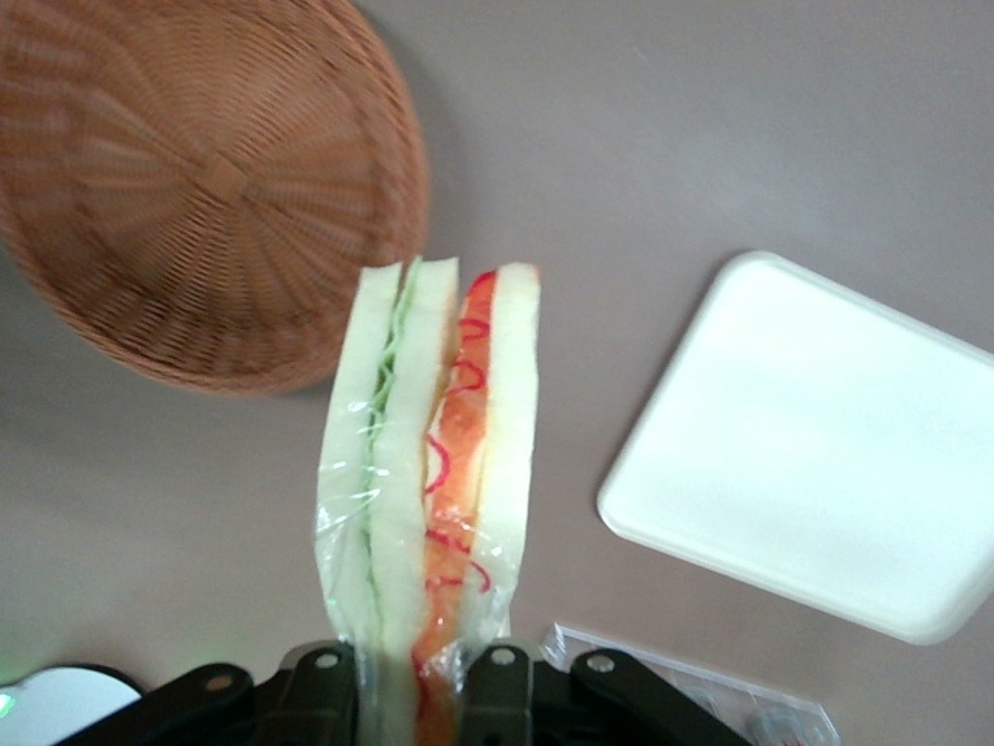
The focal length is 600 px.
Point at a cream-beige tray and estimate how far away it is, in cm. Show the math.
Position in the image: (825, 453)
Edge pixels: (772, 591), (900, 313)
Span in pixels = √((900 - 772)² + (591 - 313)²) = 306 px
Actual span ≈ 27.7 cm
Depth = focal length · actual span / span in pixels = 600 · 27.7 / 306 = 54.3 cm
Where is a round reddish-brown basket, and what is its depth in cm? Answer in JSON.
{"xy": [185, 170], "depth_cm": 42.7}
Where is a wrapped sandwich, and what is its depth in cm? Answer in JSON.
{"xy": [434, 481], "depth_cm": 12.5}
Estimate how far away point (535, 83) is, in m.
0.419
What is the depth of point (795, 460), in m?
0.523
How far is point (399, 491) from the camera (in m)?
0.125
